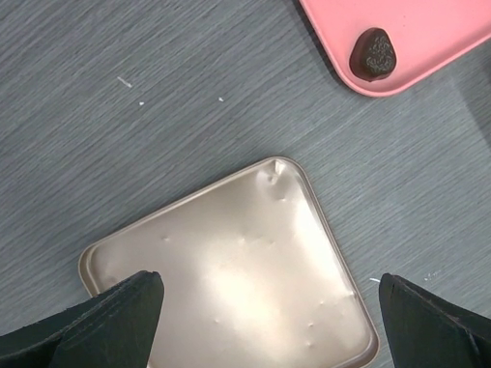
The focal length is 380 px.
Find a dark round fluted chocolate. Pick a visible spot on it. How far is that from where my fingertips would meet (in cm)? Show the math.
Where the fingertips would meet: pixel (269, 280), depth ≈ 14.9 cm
Dark round fluted chocolate: pixel (372, 57), depth ≈ 24.8 cm
Ahead = object depth − fingertip depth = 24.8 − 14.9 = 9.9 cm
Right of the fingertips ≈ 6.5 cm
Down from the fingertips ≈ -13.4 cm
Distance = √(ahead² + right² + down²) = √(9.9² + 6.5² + (-13.4)²) = 17.9 cm
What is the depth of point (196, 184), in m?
0.280
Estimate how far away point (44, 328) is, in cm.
8.8
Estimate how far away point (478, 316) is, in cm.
9.9
